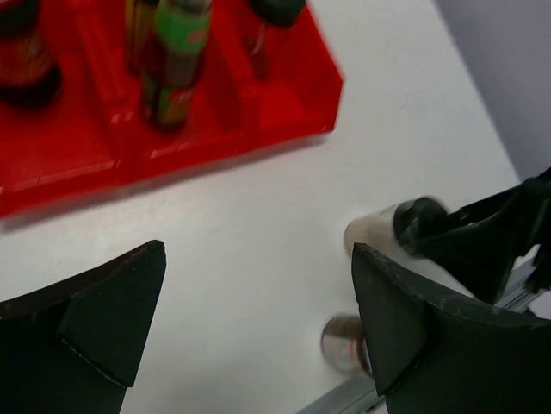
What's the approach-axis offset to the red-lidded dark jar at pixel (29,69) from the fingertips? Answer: 18.4 centimeters
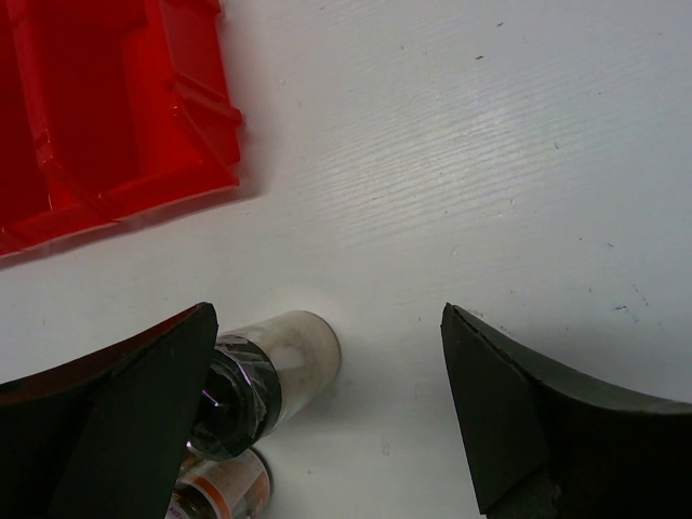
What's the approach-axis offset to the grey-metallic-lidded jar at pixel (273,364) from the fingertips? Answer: 2.2 centimeters
